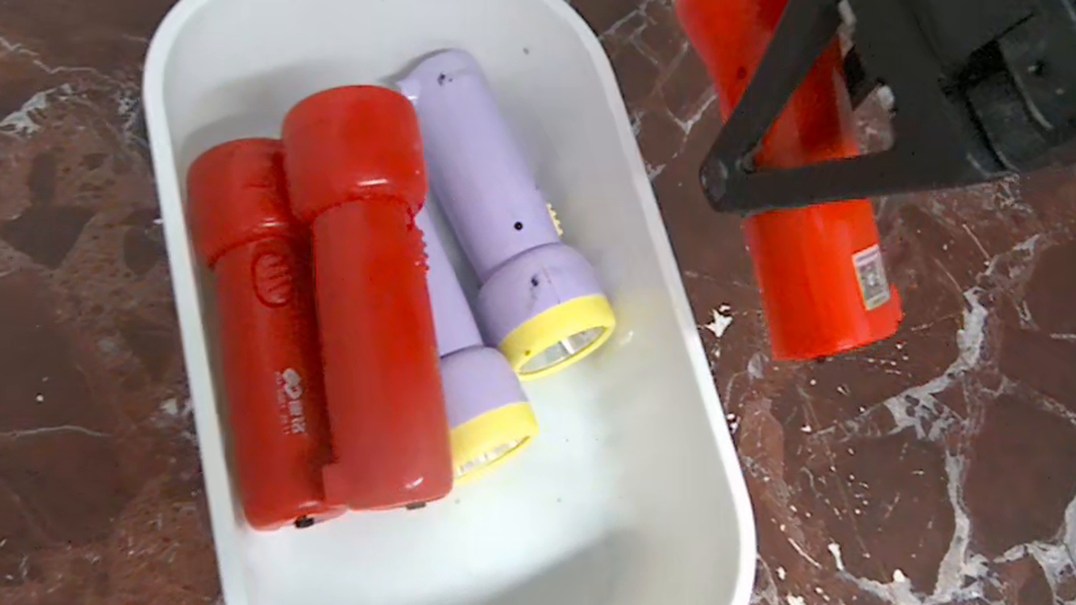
Q: How wide does the hand have to open to take the red flashlight at (354,127)? I need it in centimetres. Tell me briefly.
A: In reality, the red flashlight at (354,127) is 3.4 cm wide.
Q: Figure out the length of the red flashlight at (354,127). I need it in centimetres. Tell me briefly.
A: In real life, the red flashlight at (354,127) is about 12.1 cm long.
